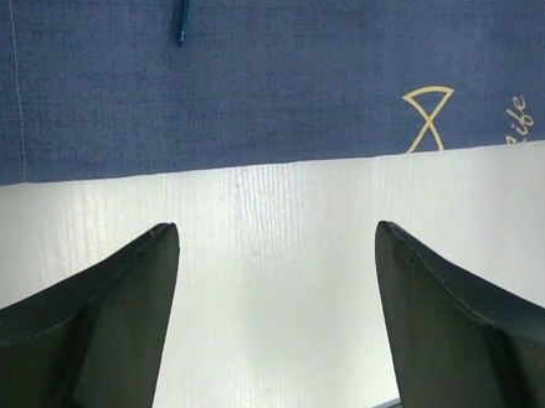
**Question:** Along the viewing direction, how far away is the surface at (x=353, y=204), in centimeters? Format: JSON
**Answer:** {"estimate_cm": 36.2}

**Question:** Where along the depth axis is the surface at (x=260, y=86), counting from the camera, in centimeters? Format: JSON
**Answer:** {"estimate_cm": 30.2}

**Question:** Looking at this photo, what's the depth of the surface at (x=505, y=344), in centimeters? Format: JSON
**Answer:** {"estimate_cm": 6.5}

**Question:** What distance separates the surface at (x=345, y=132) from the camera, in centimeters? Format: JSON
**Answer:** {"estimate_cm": 33.7}

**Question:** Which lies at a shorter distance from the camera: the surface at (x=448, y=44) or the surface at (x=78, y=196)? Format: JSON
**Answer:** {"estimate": "surface at (x=78, y=196)"}

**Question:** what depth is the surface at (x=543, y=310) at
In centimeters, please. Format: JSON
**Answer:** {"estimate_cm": 8.4}

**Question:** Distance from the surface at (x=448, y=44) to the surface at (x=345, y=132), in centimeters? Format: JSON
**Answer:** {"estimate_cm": 10.7}

